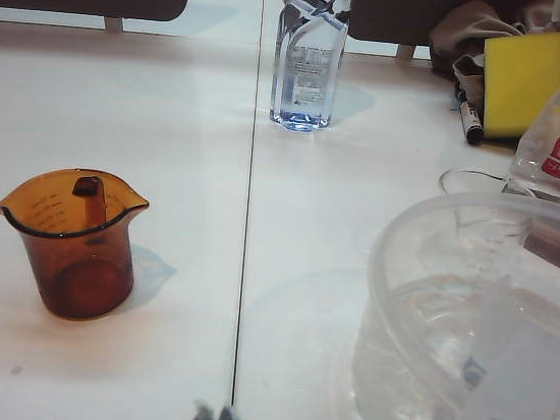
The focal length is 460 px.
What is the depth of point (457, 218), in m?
0.25
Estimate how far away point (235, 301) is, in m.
0.27
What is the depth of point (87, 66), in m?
0.53
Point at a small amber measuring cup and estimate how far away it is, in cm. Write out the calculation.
Location: (72, 215)
Edges: (53, 172), (121, 301)
Apparent span = sqrt((121 - 53)^2 + (301 - 172)^2) = 146 px
Actual span: about 7.7 cm
Depth = focal length * actual span / apparent span = 460 * 7.7 / 146 = 24.3 cm
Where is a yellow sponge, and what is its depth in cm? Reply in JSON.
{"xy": [524, 65], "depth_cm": 44.6}
